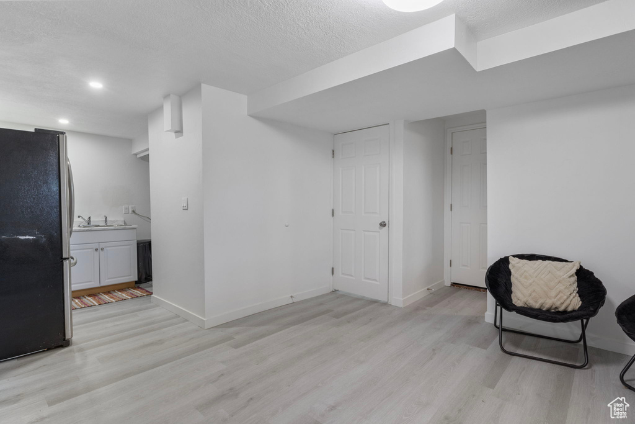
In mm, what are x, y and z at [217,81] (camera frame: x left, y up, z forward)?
(898, 1174, 2945)

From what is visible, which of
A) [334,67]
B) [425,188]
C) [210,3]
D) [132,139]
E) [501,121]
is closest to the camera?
[210,3]

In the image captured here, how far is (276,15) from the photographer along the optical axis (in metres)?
1.96

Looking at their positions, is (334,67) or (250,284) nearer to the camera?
(334,67)

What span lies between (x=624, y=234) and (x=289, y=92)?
2862 mm

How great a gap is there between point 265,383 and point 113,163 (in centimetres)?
454

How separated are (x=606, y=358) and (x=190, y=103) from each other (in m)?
4.01

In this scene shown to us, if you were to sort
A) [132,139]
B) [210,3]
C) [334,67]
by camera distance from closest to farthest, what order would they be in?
[210,3], [334,67], [132,139]

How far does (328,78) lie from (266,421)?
235cm

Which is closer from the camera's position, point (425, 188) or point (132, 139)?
point (425, 188)

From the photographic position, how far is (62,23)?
6.59 feet

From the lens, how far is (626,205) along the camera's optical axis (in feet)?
8.02

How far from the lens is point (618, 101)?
2.47 m

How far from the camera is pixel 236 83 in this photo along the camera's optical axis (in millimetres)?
2996

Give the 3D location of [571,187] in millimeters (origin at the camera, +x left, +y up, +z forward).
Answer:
(-2076, 198, 2670)

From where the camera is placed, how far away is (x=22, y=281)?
8.03 feet

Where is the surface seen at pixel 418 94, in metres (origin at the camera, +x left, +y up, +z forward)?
(-0.83, 0.97, 2.69)

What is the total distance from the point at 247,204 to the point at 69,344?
187 cm

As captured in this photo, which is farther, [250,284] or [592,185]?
[250,284]

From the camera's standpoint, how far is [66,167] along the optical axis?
2.67 meters

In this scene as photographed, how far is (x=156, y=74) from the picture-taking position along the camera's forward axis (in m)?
2.76

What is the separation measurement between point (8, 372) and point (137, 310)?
4.44 feet

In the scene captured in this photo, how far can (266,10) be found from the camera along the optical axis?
1.92 m
